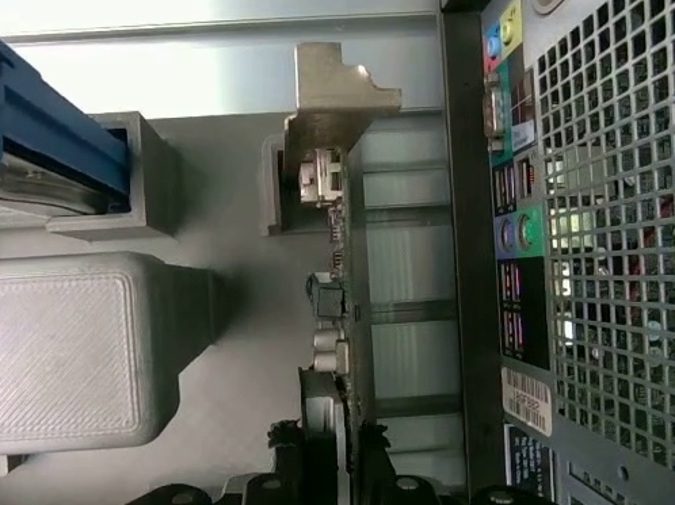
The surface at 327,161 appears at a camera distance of 13.8 cm.
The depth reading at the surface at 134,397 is 7.3 cm.
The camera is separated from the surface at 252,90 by 21.9 cm.
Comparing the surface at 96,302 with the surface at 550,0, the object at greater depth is the surface at 550,0.
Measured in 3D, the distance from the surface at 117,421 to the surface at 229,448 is 14.6 cm.
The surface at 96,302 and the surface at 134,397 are 1.5 cm apart.
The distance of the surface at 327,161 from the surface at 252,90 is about 9.7 cm.
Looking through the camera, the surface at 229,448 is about 20.7 cm away.
